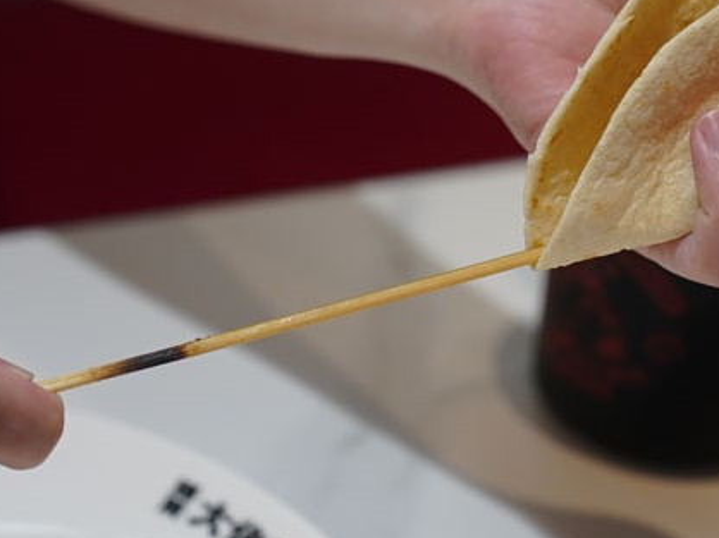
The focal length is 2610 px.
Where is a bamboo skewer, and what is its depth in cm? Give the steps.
Location: (291, 320)
Endpoints: (45, 387), (539, 253)
Size in pixels = √((539 − 45)² + (387 − 253)²) = 512 px
Actual size ≈ 11.4 cm
Distance from the camera = focal length × actual size / size in pixels = 2610 × 11.4 / 512 = 58.1 cm
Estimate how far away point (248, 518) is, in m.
0.671
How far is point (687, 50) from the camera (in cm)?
58.3
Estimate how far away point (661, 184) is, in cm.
60.3
